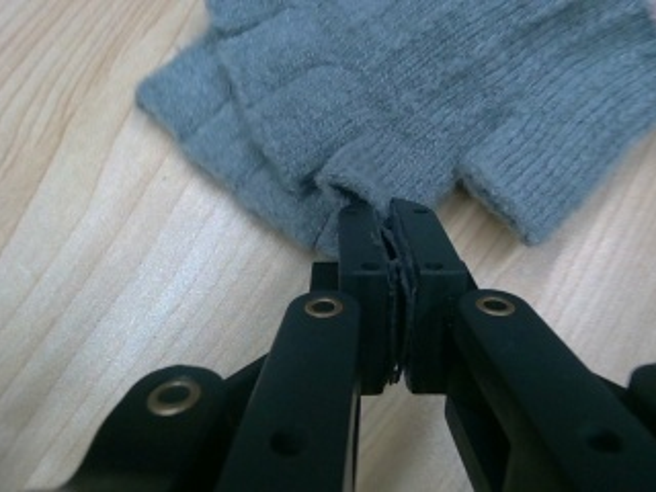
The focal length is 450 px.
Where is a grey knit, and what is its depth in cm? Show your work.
Location: (384, 99)
Opposite edges: (165, 126), (650, 126)
Size in the image = 650 - 165 = 485 px
Real size ~ 13.1 cm
Distance from the camera = focal length * real size / size in the image = 450 * 13.1 / 485 = 12.2 cm
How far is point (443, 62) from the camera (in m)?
0.12
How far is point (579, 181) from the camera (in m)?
0.11
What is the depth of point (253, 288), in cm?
11.8
